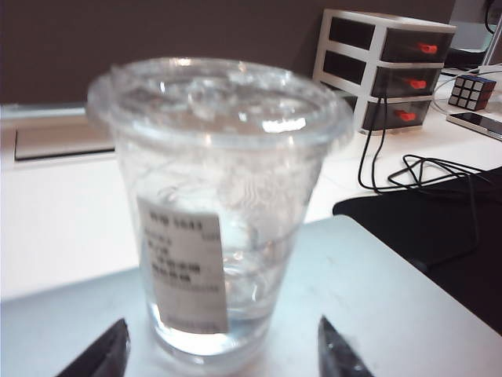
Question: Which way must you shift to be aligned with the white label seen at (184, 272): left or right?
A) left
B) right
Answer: A) left

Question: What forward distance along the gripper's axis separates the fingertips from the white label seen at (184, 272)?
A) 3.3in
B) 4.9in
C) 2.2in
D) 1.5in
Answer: D) 1.5in

